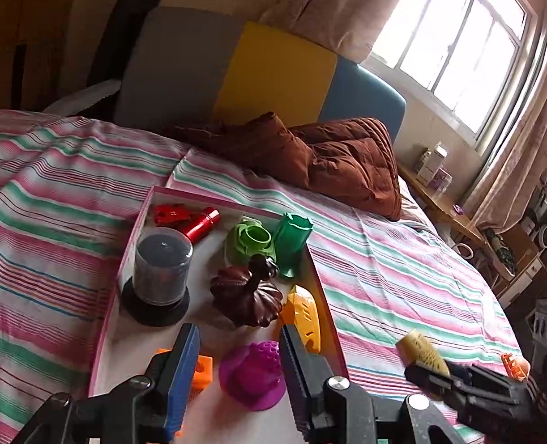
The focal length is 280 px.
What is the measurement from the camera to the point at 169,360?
0.081 m

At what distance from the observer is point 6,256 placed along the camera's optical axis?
6.68 inches

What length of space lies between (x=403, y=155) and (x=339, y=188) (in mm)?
1135

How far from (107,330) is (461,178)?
6.647 ft

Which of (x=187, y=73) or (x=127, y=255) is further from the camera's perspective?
(x=187, y=73)

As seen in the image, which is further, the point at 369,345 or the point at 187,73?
the point at 187,73

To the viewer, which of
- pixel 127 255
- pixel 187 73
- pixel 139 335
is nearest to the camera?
pixel 139 335

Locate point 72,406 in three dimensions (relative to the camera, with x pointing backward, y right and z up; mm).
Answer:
(-50, -57, -53)

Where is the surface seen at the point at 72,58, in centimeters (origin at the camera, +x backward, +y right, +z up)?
(-92.0, -94.8, 87.8)

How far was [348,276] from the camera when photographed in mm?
373

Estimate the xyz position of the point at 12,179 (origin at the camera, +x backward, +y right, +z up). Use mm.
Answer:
(-230, -327, 70)

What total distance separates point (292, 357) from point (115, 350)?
146 millimetres

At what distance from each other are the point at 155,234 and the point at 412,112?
1564 mm

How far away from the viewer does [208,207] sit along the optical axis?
310 millimetres

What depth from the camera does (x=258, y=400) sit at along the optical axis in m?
0.176

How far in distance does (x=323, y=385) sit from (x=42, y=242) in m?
0.282

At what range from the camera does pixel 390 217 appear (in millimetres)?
656

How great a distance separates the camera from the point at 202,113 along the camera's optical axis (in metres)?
0.943

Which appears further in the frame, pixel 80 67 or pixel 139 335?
pixel 80 67

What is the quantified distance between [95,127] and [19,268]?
13.88 inches

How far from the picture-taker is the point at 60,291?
178 millimetres

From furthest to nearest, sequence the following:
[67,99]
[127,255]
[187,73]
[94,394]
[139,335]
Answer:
[187,73]
[67,99]
[127,255]
[139,335]
[94,394]

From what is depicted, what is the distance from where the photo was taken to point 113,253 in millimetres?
237
